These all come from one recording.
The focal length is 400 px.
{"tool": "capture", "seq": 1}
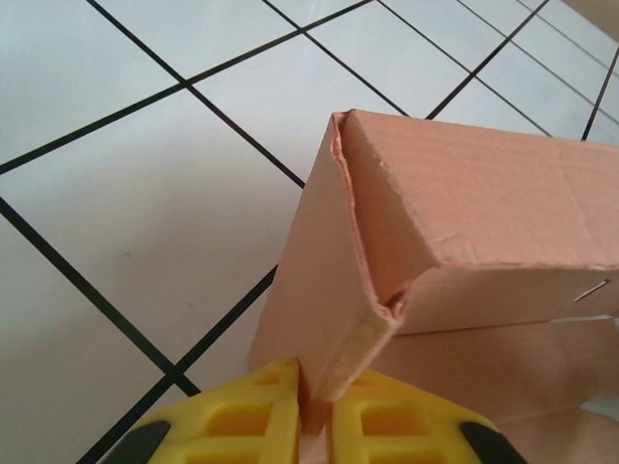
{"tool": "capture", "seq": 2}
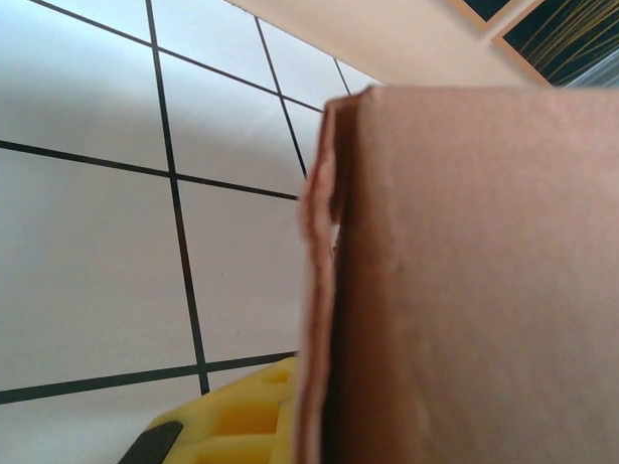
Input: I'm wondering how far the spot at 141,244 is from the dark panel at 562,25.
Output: 0.599 meters.
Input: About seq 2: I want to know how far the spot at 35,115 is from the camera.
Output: 0.177 meters.
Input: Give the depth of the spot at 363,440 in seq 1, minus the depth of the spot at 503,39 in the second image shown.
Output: -0.453 meters.
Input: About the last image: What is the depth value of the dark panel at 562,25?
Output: 0.520 meters.
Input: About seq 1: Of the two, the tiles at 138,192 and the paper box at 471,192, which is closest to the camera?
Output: The paper box.
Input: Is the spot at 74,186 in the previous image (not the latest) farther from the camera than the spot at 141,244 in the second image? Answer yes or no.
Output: No.
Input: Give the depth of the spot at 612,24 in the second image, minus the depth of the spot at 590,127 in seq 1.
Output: 0.207 meters.
